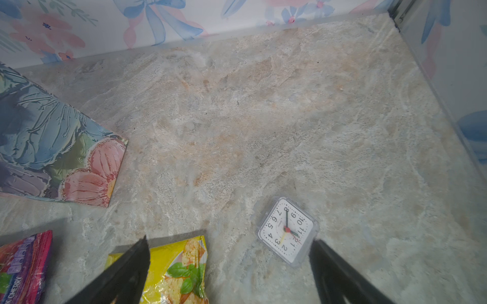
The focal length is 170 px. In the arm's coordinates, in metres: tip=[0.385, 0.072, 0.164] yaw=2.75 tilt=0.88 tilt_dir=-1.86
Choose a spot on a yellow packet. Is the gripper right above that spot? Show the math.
Yellow packet: pixel (175, 282)
Spot straight below the gripper: (243, 238)
Offset right in the image ≈ -0.081 m
Offset up in the image ≈ -0.043 m
Image right, in the arm's axes = (cos(yaw), sin(yaw)) = (cos(2.75), sin(2.75)) = (-0.924, 0.382)
Image up, in the arm's axes = (-sin(yaw), cos(yaw)) = (-0.382, -0.924)
Move = offset right × image right + offset up × image up = -0.081 × (-0.924, 0.382) + (-0.043) × (-0.382, -0.924) = (0.091, 0.009) m
New position = tip + move = (0.385, 0.072) + (0.091, 0.009) = (0.476, 0.081) m
Distance to move = √(0.091² + 0.009²) = 0.091 m
Lined up (within 0.02 m)? 0.091 ≥ 0.02, so no
